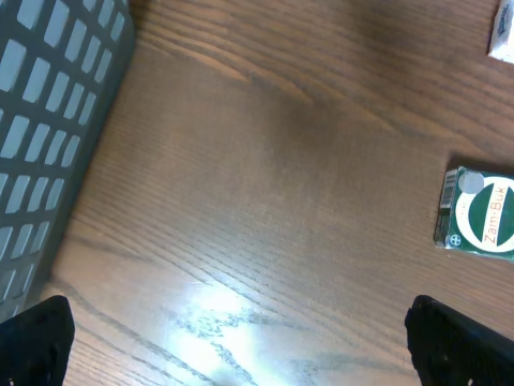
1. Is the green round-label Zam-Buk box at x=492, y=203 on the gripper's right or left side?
That's right.
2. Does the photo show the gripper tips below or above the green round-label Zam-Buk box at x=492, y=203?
The gripper tips appear below the green round-label Zam-Buk box at x=492, y=203 in the photo.
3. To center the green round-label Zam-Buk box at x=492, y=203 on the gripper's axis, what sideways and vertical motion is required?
It's 19.2 centimeters to the right and 4.7 centimeters down in the gripper's frame.
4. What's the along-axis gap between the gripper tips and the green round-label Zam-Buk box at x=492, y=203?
About 15.8 centimeters, forward only.
